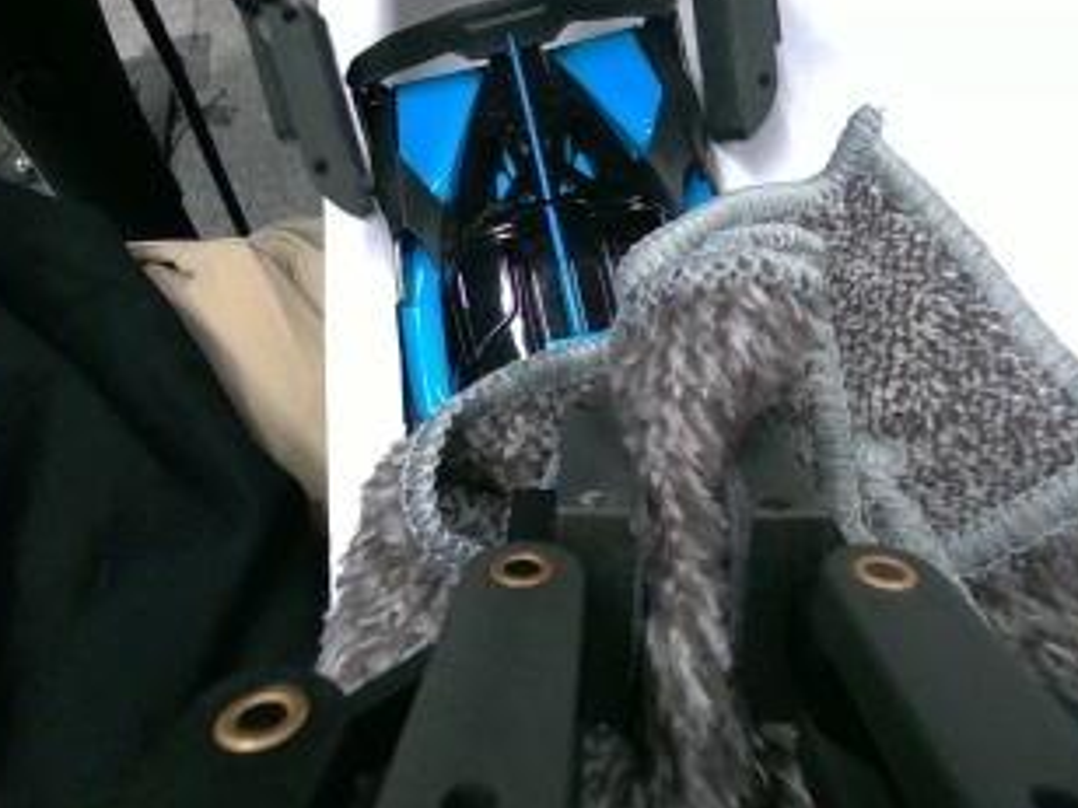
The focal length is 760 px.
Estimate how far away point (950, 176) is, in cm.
16.7
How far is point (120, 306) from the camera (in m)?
0.27
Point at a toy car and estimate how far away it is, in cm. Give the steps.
Pixel: (537, 148)
Edges: (390, 220), (707, 164)
Apparent size = sqrt((707 - 390)**2 + (220 - 164)**2) = 322 px
Actual size ~ 6.4 cm
Distance from the camera = focal length * actual size / apparent size = 760 * 6.4 / 322 = 15.1 cm
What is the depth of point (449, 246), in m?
0.15
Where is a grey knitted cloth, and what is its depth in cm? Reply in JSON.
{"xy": [768, 278], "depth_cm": 9.3}
